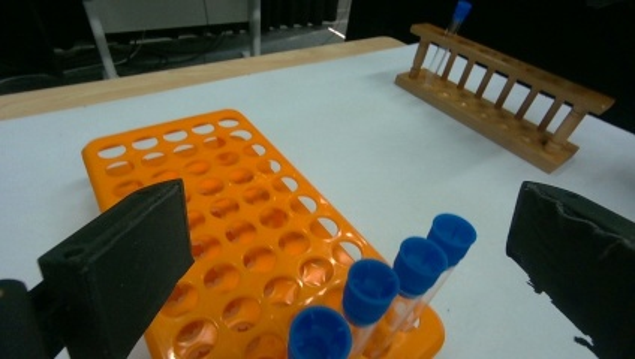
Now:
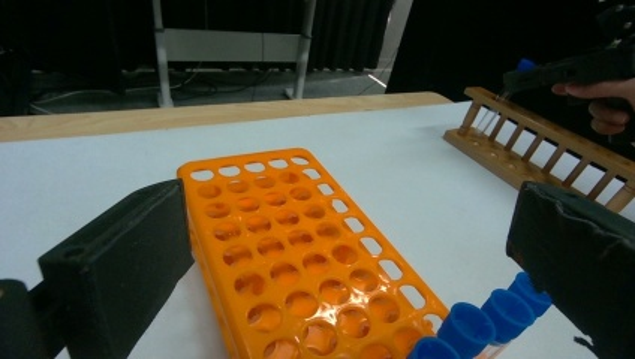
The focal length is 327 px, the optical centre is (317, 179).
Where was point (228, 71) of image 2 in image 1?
[177, 39]
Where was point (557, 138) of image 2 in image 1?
[507, 69]
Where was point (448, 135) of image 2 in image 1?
[399, 79]
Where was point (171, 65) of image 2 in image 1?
[111, 38]
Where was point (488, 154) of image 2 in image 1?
[441, 95]
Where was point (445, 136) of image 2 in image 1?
[396, 81]
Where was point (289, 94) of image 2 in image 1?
[247, 58]
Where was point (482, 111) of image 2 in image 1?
[432, 49]
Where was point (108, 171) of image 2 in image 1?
[12, 160]
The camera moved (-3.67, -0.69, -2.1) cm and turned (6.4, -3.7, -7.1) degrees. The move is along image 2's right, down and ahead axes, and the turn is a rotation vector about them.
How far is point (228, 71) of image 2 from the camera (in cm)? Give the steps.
Same point in image 1: (177, 39)
Lens distortion: small
Corrected for the turn = (177, 39) rotated by (-6.4, 3.7, 7.1) degrees = (221, 69)
Parallax in x = 221 - 228 = -7 px, too small to triangulate
Depth: about 221.1 cm
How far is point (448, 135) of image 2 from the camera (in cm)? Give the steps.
Same point in image 1: (399, 79)
Lens distortion: small
Corrected for the turn = (399, 79) rotated by (-6.4, 3.7, 7.1) degrees = (429, 128)
Parallax in x = 429 - 448 = -19 px
Pixels from centre = 429 - 317 = 112 px
Depth = (focal length * move right - pixels from centre * move ahead) / parallax = (327 * (-3.67) - 112 * (-2.1)) / (-19) = (-1200.09 - (-235.2)) / (-19) = -964.89 / (-19) = 50.8 cm
